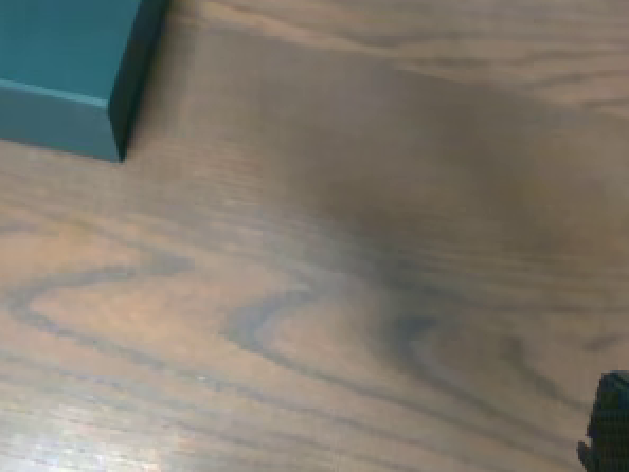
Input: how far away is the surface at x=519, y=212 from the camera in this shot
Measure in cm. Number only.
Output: 48.3
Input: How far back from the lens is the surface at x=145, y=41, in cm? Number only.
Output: 43.8
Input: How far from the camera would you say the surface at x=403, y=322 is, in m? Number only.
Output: 0.445
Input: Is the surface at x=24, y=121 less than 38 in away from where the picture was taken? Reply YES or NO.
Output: YES.
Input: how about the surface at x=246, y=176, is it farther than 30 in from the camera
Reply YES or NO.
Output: NO.
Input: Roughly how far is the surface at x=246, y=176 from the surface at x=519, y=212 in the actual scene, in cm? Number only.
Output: 18.8
